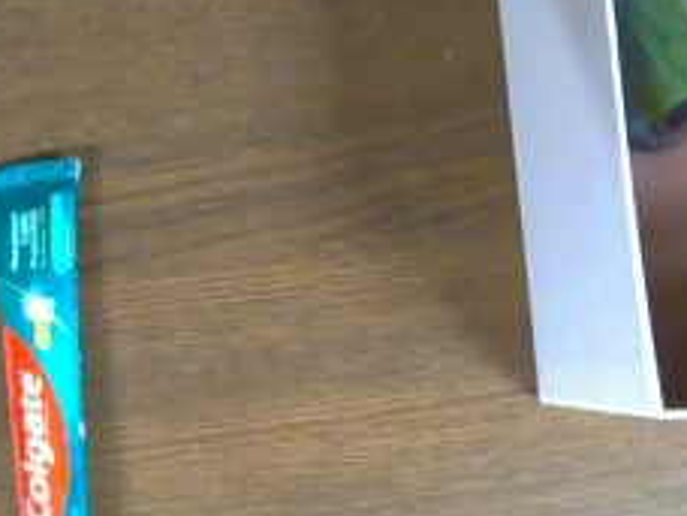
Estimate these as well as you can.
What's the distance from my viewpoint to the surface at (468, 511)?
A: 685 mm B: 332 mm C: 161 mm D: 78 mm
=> B
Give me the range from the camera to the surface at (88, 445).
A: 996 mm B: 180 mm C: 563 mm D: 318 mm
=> D
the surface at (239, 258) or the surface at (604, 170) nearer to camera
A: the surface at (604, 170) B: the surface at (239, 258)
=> A
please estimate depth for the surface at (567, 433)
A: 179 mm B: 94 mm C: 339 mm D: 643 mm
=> C
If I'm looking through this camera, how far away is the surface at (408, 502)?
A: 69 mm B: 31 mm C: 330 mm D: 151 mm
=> C
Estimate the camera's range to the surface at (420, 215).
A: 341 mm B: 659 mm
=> A
